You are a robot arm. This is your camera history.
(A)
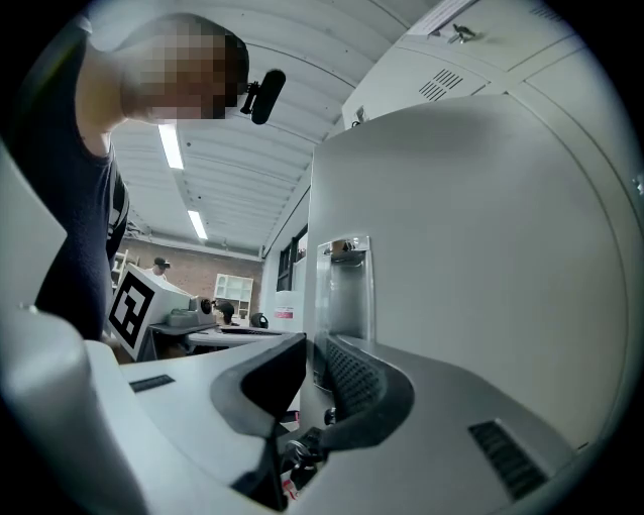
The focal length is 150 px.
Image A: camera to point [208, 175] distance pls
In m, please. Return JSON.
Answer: {"estimate_m": 1.80}
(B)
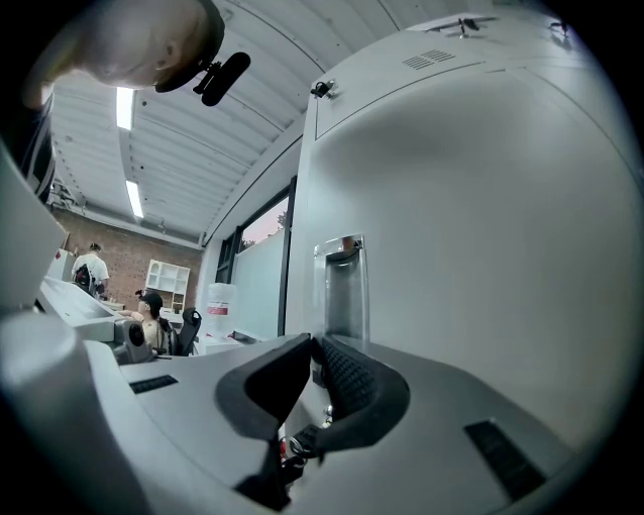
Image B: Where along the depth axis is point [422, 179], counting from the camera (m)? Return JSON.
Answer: {"estimate_m": 0.10}
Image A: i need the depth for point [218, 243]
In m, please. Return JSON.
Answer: {"estimate_m": 3.75}
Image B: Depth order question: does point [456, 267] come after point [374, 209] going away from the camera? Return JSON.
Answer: {"estimate": false}
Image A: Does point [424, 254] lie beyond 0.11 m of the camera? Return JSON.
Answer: {"estimate": false}
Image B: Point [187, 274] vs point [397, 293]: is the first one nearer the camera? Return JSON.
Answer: {"estimate": false}
